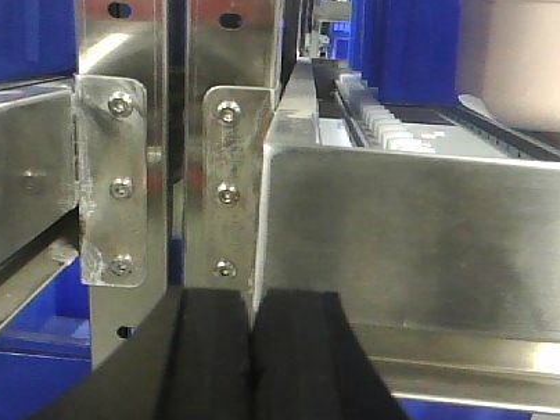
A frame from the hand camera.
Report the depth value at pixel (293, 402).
8.1 cm.
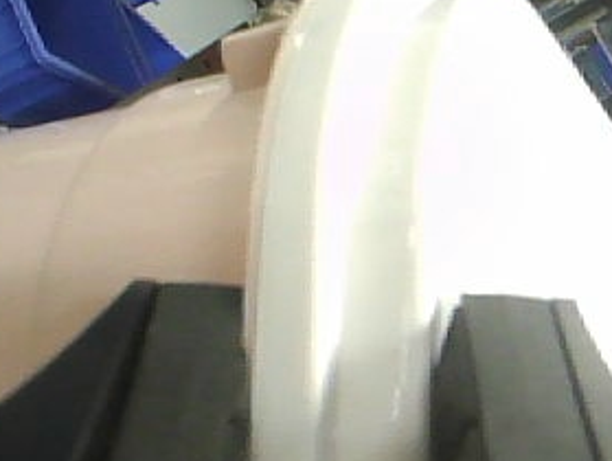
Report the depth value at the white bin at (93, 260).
14.8 cm.
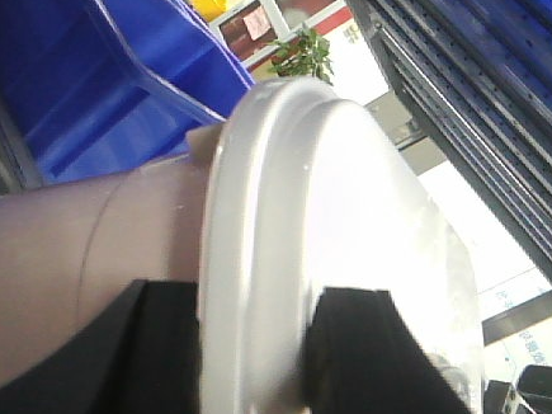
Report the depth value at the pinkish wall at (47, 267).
15.6 cm.
